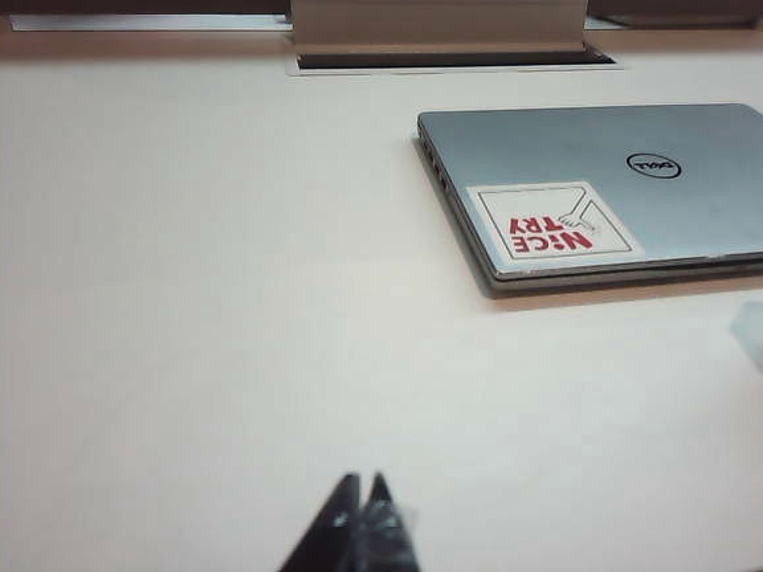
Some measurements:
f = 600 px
What is the lateral distance, with direction, from the gripper tips to the laptop? Answer: 106 mm to the right, approximately.
what's the side-to-side gap from the fingers to the white sticker Answer: It comes to 78 mm to the right.
left or right to line up w/ the round logo? Answer: Right, that's it.
